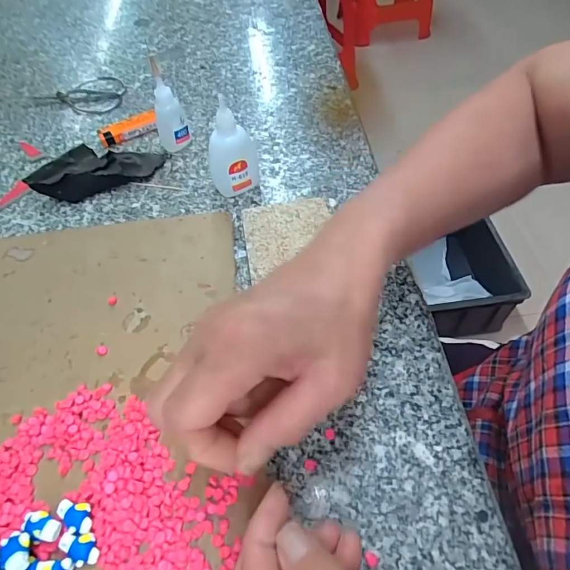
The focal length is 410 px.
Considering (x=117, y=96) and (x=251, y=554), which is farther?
(x=117, y=96)

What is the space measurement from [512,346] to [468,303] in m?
0.674

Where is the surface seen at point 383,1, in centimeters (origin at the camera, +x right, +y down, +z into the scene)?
(55.4, -160.2, 234.3)

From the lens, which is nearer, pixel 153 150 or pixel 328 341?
pixel 328 341

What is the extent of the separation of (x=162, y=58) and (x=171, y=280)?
39.1cm

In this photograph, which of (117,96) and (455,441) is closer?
(455,441)

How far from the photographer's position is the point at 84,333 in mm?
312

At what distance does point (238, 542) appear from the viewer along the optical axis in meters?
0.229

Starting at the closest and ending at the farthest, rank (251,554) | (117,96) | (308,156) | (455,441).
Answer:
1. (251,554)
2. (455,441)
3. (308,156)
4. (117,96)

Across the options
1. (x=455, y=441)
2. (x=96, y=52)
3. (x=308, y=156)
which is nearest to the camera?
(x=455, y=441)

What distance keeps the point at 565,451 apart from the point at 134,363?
0.843 feet

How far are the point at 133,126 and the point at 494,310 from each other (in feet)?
2.992

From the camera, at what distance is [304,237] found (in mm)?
338

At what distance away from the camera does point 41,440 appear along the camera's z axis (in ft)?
0.868

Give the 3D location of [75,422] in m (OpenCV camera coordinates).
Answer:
(-0.135, 0.088, 0.267)

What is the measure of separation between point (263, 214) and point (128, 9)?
54.3 centimetres

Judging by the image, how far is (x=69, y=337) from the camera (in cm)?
31.1

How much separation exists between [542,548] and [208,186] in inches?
14.25

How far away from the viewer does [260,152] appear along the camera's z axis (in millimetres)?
436

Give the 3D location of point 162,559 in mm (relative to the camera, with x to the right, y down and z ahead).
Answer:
(-66, 148, 224)

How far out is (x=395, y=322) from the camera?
1.012 feet

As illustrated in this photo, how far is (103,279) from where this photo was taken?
34.1 centimetres

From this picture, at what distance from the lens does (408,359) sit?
291 millimetres
